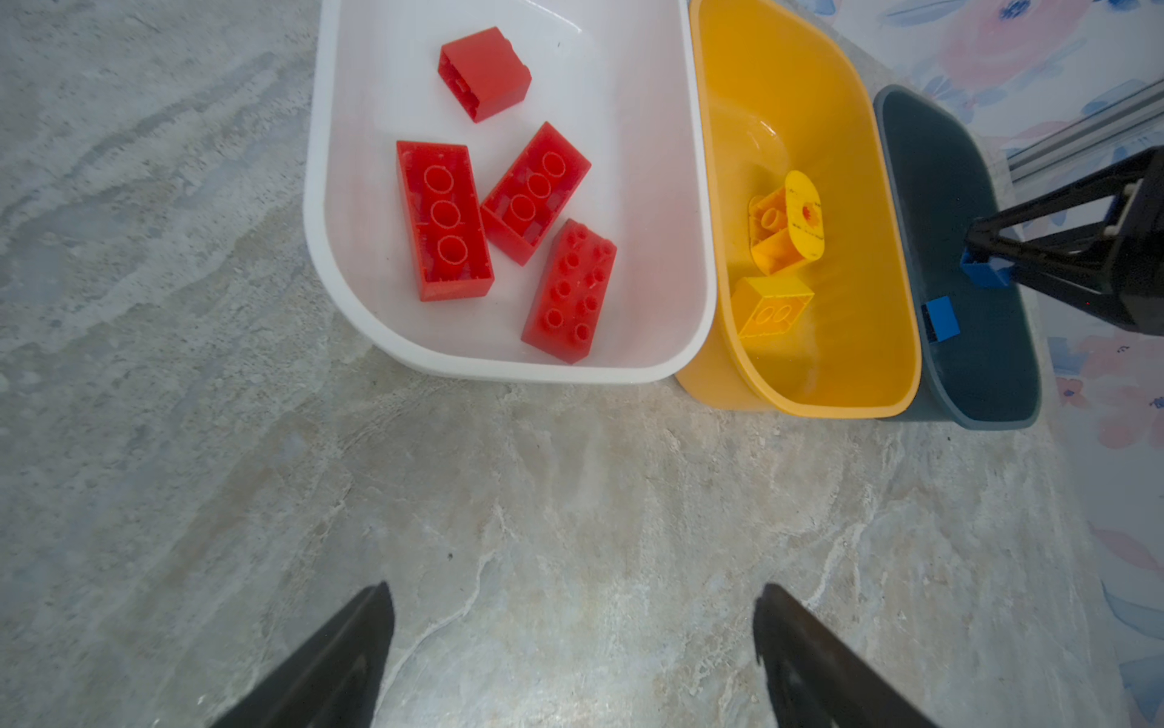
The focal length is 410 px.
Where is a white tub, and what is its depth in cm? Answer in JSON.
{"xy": [604, 54], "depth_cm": 26.4}
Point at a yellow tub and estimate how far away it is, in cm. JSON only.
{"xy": [786, 104], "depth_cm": 31.2}
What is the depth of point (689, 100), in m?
0.206
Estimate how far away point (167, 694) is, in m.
0.138
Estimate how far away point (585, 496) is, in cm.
21.5
